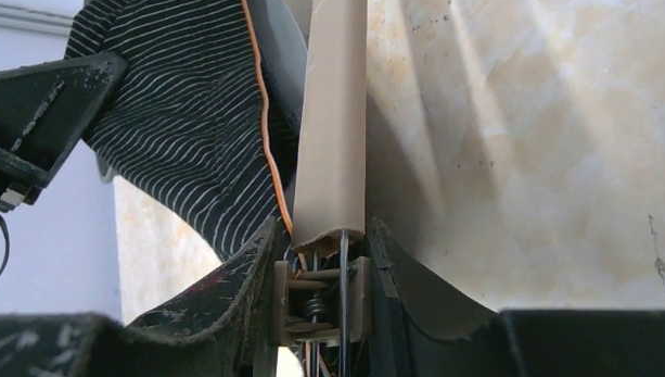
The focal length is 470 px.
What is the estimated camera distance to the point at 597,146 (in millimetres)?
168

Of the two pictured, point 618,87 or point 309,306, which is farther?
point 618,87

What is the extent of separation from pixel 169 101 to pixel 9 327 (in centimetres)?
24.9

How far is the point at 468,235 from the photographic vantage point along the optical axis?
0.712ft

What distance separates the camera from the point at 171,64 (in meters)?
0.270

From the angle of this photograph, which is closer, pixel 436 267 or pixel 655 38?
pixel 655 38

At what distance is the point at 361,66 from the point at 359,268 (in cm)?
6.6

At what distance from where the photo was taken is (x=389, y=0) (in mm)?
256

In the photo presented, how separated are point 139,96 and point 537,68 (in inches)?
8.48

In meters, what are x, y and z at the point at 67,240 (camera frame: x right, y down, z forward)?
(-0.464, 0.091, 0.832)

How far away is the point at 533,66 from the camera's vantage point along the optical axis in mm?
187

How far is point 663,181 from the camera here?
0.496 ft

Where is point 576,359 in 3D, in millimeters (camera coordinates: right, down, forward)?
(17, 12, 33)

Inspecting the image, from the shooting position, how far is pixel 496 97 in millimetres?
202

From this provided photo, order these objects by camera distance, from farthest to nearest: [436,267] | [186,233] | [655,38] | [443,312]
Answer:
[186,233] → [436,267] → [655,38] → [443,312]

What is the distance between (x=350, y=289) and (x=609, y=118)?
0.381 feet

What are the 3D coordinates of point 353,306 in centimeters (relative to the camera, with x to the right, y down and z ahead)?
(0.5, 2.9, 11.8)

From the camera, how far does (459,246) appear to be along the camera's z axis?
221mm

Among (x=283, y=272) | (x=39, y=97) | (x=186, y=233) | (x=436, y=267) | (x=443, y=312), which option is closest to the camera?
(x=443, y=312)

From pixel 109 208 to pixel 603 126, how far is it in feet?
2.908

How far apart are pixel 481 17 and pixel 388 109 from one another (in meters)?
0.071

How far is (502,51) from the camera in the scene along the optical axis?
0.199 metres

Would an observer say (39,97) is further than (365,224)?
Yes
